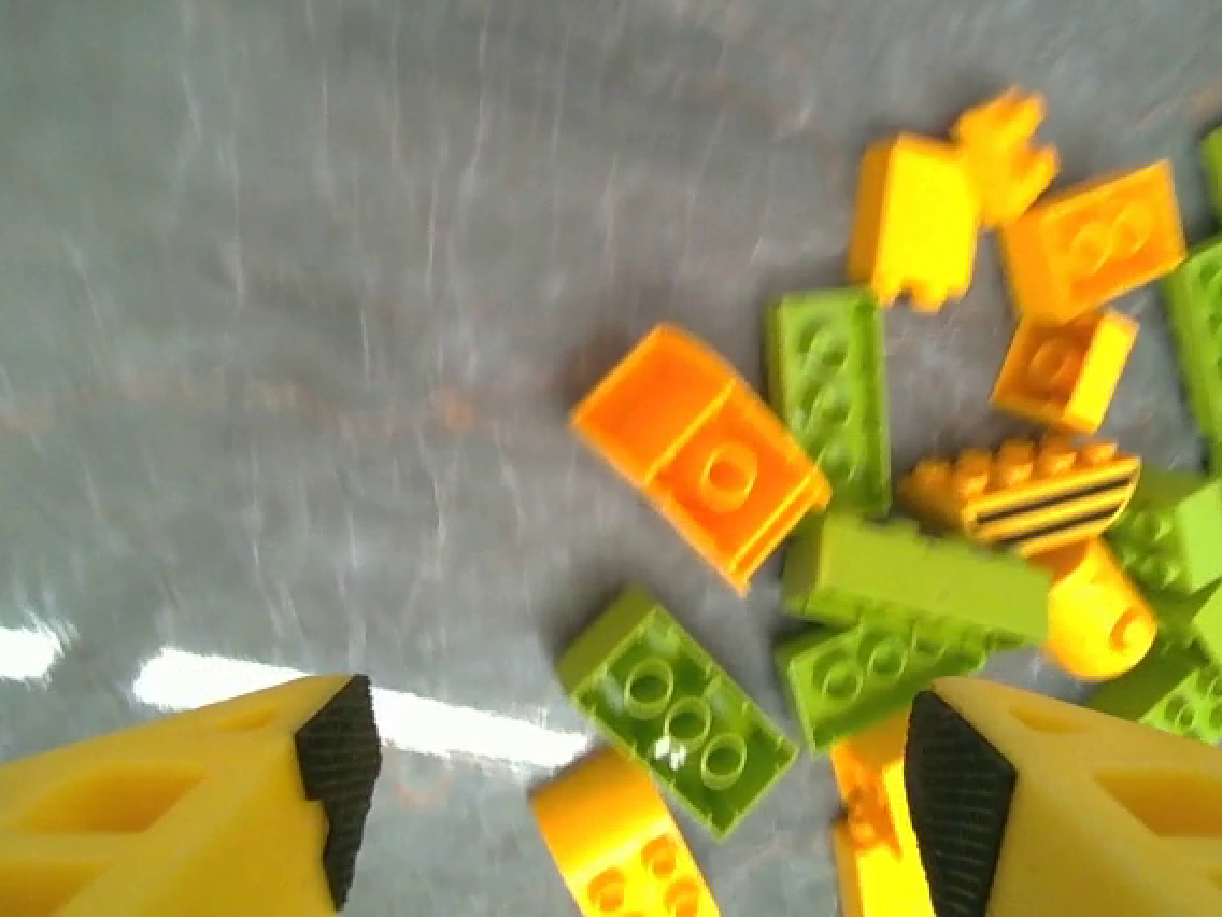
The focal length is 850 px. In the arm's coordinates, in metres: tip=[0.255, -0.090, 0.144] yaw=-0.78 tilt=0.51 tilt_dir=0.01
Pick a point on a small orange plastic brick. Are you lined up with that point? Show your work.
Small orange plastic brick: at (672, 416)
Where the gripper would land: (457, 497)
Gap right in the image ≈ 0.043 m
Gap up in the image ≈ 0.022 m
Image right, in the arm's axes = (cos(yaw), sin(yaw)) = (cos(-0.78), sin(-0.78)) = (0.711, -0.703)
Image up, in the arm's axes = (-sin(yaw), cos(yaw)) = (0.703, 0.711)
Move = gap right · image right + gap up · image up = 0.043 · (0.711, -0.703) + 0.022 · (0.703, 0.711) = (0.046, -0.015) m
Target = tip + move = (0.255, -0.090) + (0.046, -0.015) = (0.301, -0.105) m
Distance to move = √(0.046² + (-0.015)²) = 0.048 m
Lined up (within 0.02 m)? 0.048 ≥ 0.02, so no
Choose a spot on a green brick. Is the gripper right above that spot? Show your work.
Green brick: at (637, 674)
Where the gripper would land: (457, 497)
Gap right in the image ≈ 0.041 m
Gap up in the image ≈ -0.045 m
Image right, in the arm's axes = (cos(yaw), sin(yaw)) = (cos(-0.78), sin(-0.78)) = (0.711, -0.703)
Image up, in the arm's axes = (-sin(yaw), cos(yaw)) = (0.703, 0.711)
Move = gap right · image right + gap up · image up = 0.041 · (0.711, -0.703) + (-0.045) · (0.703, 0.711) = (-0.002, -0.061) m
Target = tip + move = (0.255, -0.090) + (-0.002, -0.061) = (0.253, -0.151) m
Distance to move = √((-0.002)² + (-0.061)²) = 0.061 m
Lined up (within 0.02 m)? 0.061 ≥ 0.02, so no
